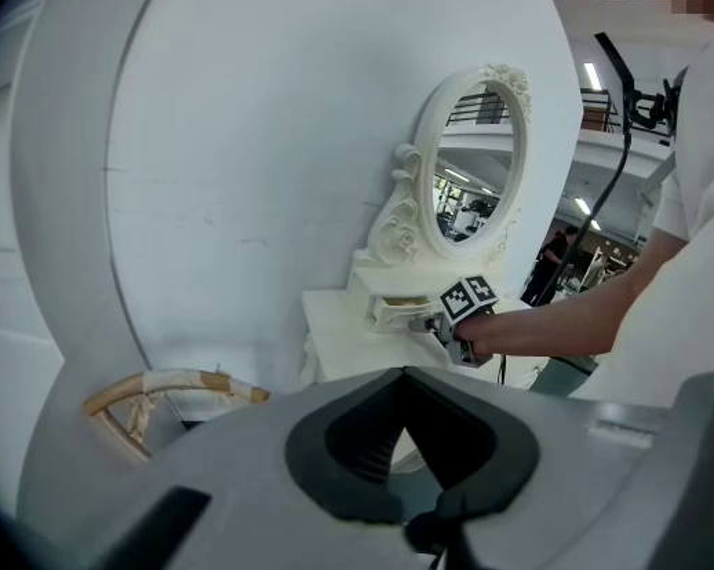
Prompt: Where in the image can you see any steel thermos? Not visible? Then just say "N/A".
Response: N/A

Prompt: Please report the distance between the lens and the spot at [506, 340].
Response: roughly 27.3 centimeters

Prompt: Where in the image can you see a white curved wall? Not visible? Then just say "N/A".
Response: [268, 142]

